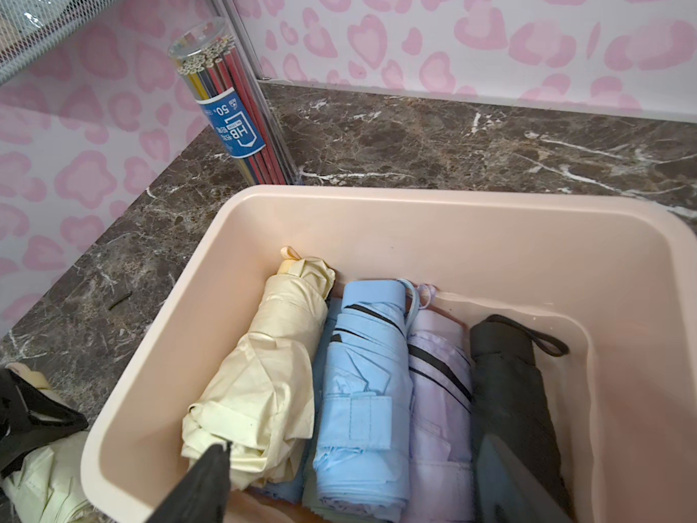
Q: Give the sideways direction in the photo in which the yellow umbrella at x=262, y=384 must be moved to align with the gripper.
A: right
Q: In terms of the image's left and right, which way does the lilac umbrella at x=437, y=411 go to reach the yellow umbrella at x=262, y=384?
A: left
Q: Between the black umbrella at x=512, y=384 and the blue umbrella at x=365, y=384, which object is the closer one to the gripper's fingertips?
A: blue umbrella
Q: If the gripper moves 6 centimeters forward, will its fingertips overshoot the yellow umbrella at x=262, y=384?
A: no
